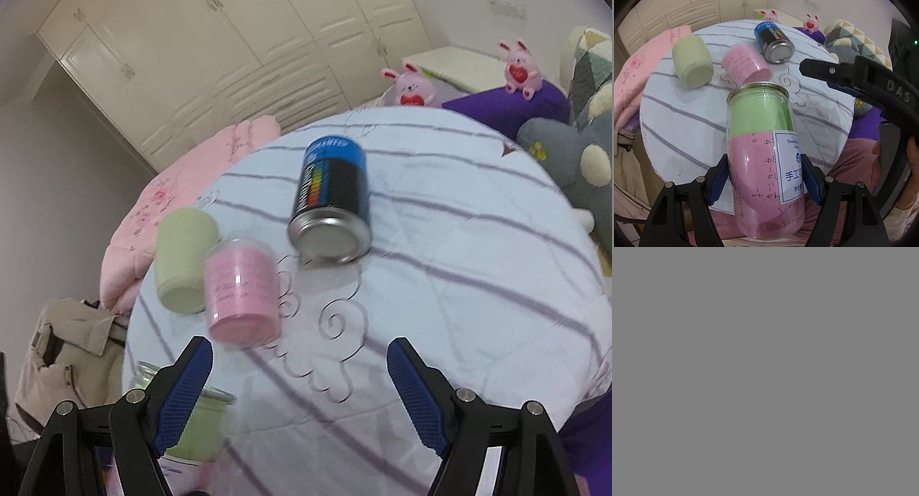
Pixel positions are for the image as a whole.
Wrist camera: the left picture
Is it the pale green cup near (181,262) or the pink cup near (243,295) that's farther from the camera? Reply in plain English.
Between the pink cup near (243,295) and the pale green cup near (181,262), the one that lies farther from the camera is the pale green cup.
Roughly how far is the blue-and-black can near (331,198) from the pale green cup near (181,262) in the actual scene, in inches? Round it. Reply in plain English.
In the real scene, the blue-and-black can near (331,198) and the pale green cup near (181,262) are separated by 6 in, point to point.
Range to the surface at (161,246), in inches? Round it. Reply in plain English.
The surface at (161,246) lies at roughly 11 in from the camera.
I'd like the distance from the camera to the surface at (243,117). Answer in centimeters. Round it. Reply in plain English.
The range from the camera to the surface at (243,117) is 178 cm.
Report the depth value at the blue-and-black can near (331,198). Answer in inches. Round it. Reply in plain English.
From the lens, the blue-and-black can near (331,198) is about 7 in away.
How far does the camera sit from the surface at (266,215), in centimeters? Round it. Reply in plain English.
The distance between the lens and the surface at (266,215) is 32 cm.
